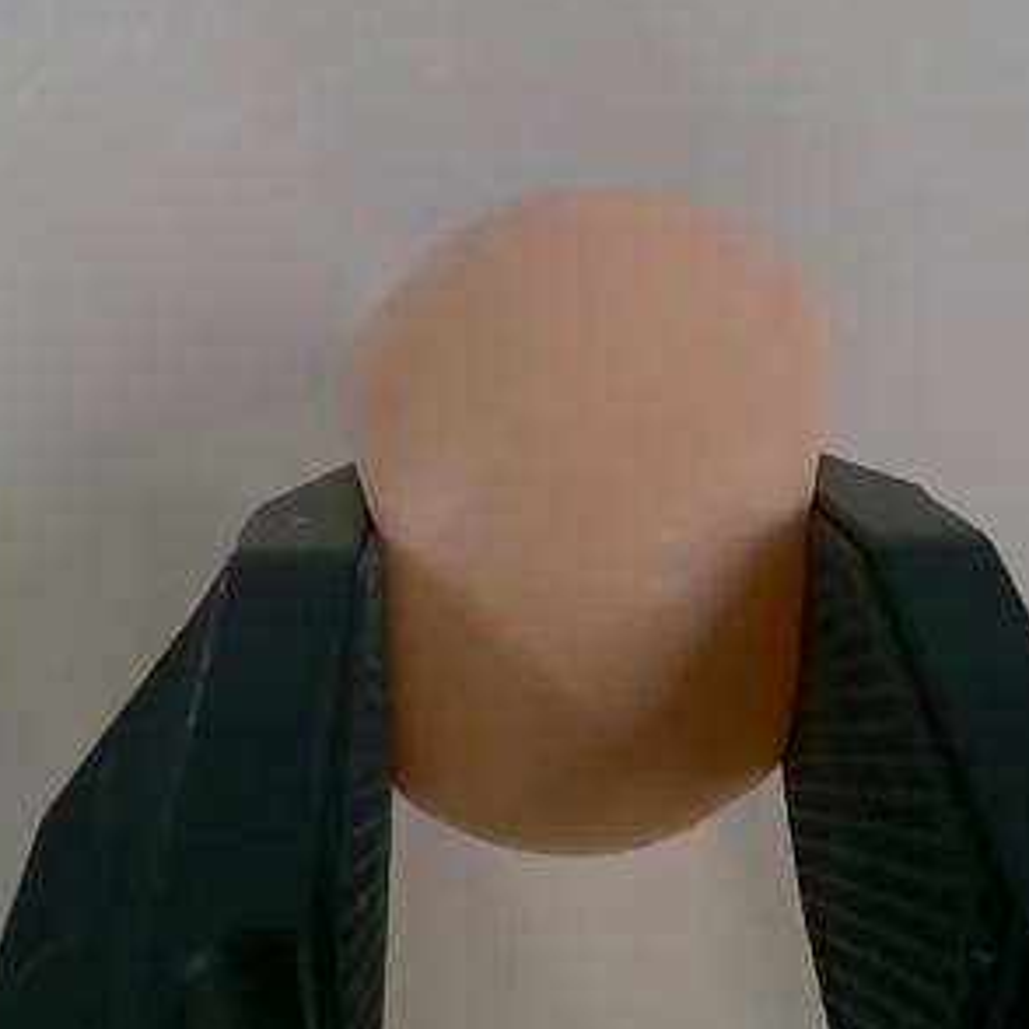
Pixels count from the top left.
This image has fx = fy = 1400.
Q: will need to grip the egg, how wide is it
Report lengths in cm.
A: Approx. 2.5 cm.
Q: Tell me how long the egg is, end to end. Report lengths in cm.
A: Approx. 4.3 cm.
